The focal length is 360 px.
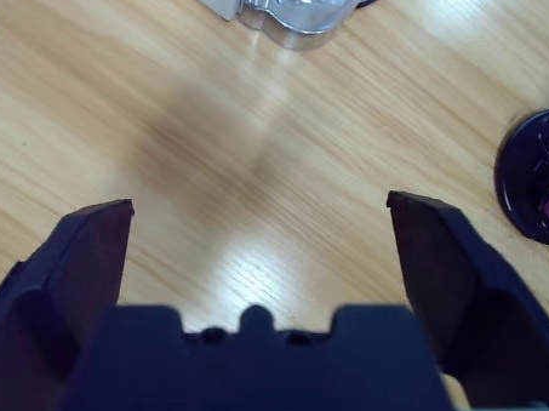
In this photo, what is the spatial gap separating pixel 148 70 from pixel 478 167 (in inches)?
10.39

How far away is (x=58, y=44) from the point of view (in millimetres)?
244

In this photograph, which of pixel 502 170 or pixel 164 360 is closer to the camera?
pixel 164 360

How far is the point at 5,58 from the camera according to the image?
9.34 inches

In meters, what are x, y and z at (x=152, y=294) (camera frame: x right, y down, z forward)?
(-0.087, 0.063, 0.250)

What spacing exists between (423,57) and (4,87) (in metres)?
0.306

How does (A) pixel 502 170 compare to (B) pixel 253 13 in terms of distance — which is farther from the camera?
(A) pixel 502 170

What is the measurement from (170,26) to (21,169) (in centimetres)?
14.4

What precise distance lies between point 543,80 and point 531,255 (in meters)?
0.145

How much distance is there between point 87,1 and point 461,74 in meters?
0.284

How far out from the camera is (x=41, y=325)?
2.82 inches

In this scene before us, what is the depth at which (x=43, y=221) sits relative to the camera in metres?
0.238

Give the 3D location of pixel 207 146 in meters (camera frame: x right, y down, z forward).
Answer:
(-0.048, -0.043, 0.260)

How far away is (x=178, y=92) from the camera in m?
0.258

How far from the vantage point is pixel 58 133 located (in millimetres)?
242

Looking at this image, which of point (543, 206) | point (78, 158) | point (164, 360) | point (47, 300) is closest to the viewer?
point (164, 360)

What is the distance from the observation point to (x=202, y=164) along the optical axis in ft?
0.850

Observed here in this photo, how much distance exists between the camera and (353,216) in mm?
278

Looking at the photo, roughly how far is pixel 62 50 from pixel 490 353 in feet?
0.950

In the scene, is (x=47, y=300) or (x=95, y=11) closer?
(x=47, y=300)

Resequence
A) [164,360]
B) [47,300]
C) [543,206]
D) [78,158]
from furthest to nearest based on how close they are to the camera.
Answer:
1. [543,206]
2. [78,158]
3. [47,300]
4. [164,360]

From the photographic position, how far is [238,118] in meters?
0.265

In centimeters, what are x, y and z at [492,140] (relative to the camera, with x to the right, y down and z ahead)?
(17.5, -5.2, 30.1)
